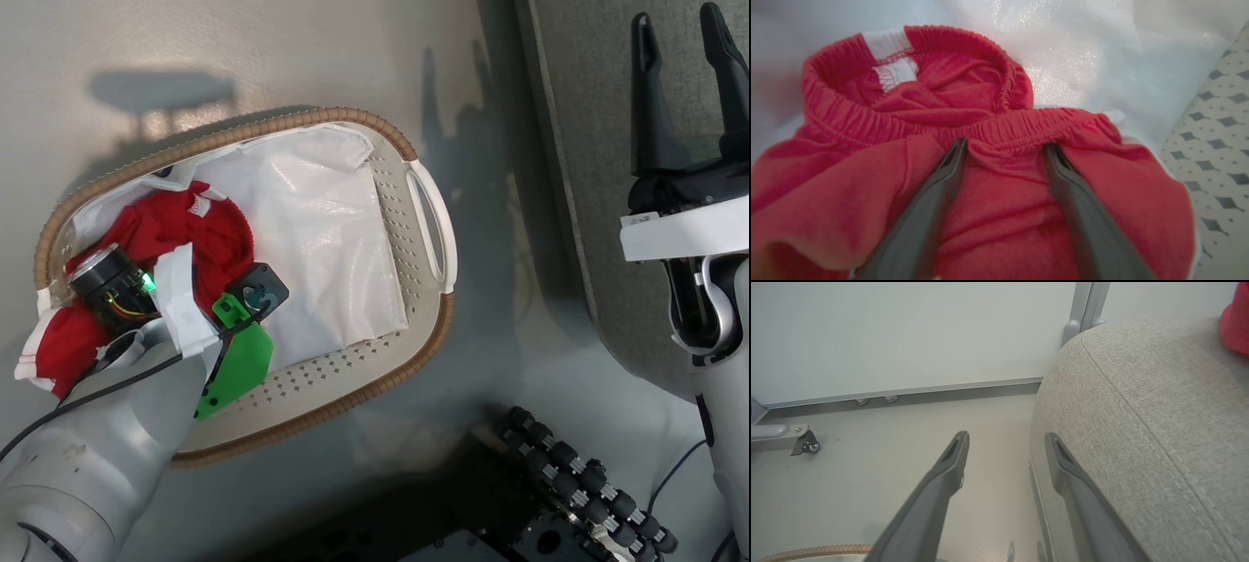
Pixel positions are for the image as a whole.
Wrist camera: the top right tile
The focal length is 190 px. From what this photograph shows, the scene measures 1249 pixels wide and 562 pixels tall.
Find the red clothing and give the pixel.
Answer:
(992, 186)

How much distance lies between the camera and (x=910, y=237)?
6.0 centimetres

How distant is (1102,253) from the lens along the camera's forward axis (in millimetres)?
56

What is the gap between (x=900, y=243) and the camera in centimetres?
5.9
